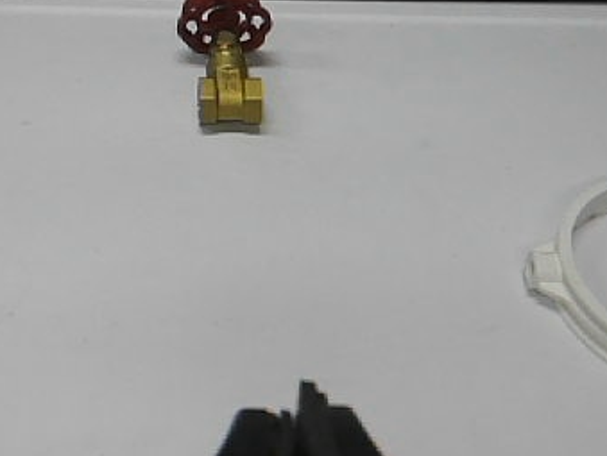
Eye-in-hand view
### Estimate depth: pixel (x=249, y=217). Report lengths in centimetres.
42.8 cm.

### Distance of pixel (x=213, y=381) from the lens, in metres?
0.363 m.

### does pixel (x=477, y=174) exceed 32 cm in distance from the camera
Yep.

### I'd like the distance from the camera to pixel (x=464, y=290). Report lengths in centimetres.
40.8 cm.

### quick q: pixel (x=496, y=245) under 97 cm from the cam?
Yep.

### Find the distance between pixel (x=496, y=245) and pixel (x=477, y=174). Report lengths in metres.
0.050 m.

